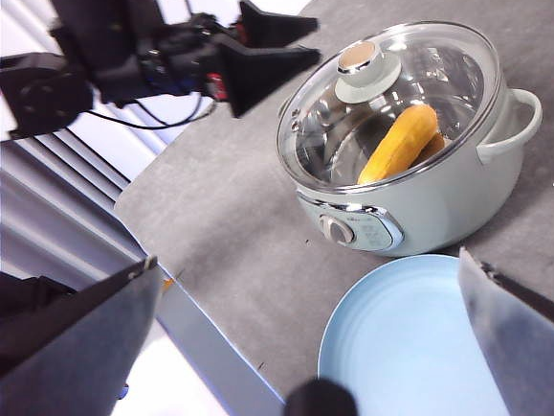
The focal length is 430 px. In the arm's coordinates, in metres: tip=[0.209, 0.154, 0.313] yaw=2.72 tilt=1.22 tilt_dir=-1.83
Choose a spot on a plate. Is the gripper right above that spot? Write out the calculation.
Plate: at (410, 339)
Spot straight below the gripper: below the image
Gap right in the image ~ 0.030 m
Gap up in the image ~ -0.039 m (measured parallel to the ground, though from here the point appears above the landing spot)
Image right, in the arm's axes = (cos(yaw), sin(yaw)) = (cos(2.72), sin(2.72)) = (-0.912, 0.409)
Image up, in the arm's axes = (-sin(yaw), cos(yaw)) = (-0.409, -0.912)
Move = gap right * image right + gap up * image up = 0.030 * (-0.912, 0.409) + (-0.039) * (-0.409, -0.912) = (-0.011, 0.048) m
Target = tip + move = (0.209, 0.154) + (-0.011, 0.048) = (0.198, 0.202) m
Length of the move = sqrt((-0.011)**2 + 0.048**2) = 0.049 m
Lined up (within 0.02 m)? 0.049 >= 0.02, so no
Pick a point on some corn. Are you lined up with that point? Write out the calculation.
Corn: at (399, 143)
Spot straight below the gripper: below the image
Gap right in the image ~ 0.015 m
Gap up in the image ~ 0.295 m
Image right, in the arm's axes = (cos(yaw), sin(yaw)) = (cos(2.72), sin(2.72)) = (-0.912, 0.409)
Image up, in the arm's axes = (-sin(yaw), cos(yaw)) = (-0.409, -0.912)
Move = gap right * image right + gap up * image up = 0.015 * (-0.912, 0.409) + 0.295 * (-0.409, -0.912) = (-0.134, -0.263) m
Target = tip + move = (0.209, 0.154) + (-0.134, -0.263) = (0.075, -0.109) m
Length of the move = sqrt((-0.134)**2 + (-0.263)**2) = 0.295 m
Lined up (within 0.02 m)? 0.295 >= 0.02, so no
